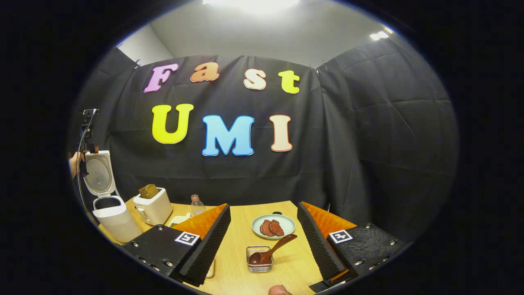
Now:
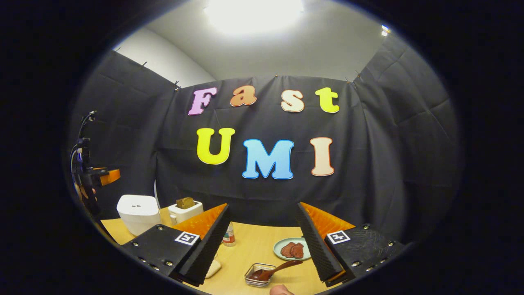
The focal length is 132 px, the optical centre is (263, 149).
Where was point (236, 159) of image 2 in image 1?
[194, 137]
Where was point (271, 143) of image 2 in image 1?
[231, 119]
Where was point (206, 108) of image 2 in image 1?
[164, 84]
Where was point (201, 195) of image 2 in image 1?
[160, 179]
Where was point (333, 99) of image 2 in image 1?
[295, 81]
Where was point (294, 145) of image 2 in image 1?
[255, 121]
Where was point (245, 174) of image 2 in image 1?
[204, 152]
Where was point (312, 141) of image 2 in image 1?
[271, 118]
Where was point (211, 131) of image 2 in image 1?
[168, 107]
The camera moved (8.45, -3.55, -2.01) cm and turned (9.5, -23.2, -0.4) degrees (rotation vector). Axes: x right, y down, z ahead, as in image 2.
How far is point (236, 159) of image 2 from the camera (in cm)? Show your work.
In image 1: (194, 137)
Lens distortion: too large to triangulate
Depth ≈ 92.6 cm
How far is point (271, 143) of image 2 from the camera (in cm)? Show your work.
In image 1: (231, 119)
Lens distortion: too large to triangulate
Depth ≈ 91.2 cm
